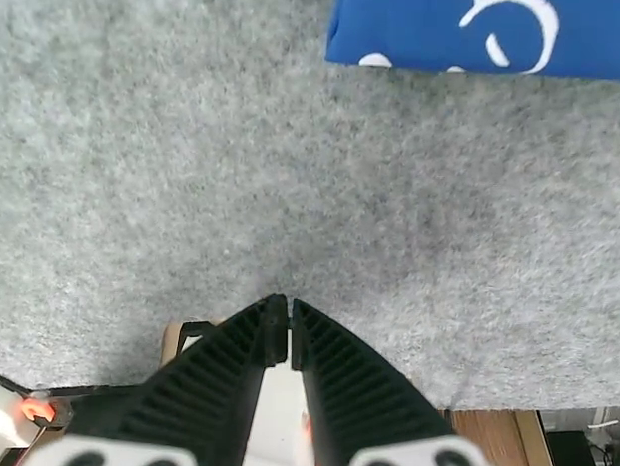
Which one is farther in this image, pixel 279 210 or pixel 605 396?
pixel 605 396

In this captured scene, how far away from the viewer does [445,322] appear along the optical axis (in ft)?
0.715

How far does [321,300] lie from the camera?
0.713ft

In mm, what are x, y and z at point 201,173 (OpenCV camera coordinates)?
(-43, -24, 181)

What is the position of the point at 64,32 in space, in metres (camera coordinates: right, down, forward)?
(-0.082, -0.067, 0.153)

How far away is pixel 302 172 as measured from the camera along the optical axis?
175 millimetres

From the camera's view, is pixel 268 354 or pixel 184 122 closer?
pixel 268 354

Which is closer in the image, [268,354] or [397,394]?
[397,394]

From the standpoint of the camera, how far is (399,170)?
0.558 feet

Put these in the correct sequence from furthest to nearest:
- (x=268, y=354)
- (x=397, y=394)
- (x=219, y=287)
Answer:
(x=219, y=287), (x=268, y=354), (x=397, y=394)

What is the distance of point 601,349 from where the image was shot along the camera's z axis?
0.714 feet

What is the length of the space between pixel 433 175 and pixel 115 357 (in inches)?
8.34

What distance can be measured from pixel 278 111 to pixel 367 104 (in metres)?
0.032

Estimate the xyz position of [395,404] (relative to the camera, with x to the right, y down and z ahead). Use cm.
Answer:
(1.7, 3.4, 9.0)

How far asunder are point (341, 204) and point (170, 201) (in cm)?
7.3

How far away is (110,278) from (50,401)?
0.138 m

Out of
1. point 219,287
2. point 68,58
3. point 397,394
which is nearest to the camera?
point 397,394

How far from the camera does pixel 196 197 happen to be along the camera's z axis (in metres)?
0.189

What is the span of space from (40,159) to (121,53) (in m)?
0.063

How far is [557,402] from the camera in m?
0.248

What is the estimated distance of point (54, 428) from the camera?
0.323 m

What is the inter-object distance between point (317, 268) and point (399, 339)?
0.062 meters

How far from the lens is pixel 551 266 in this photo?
0.190 metres
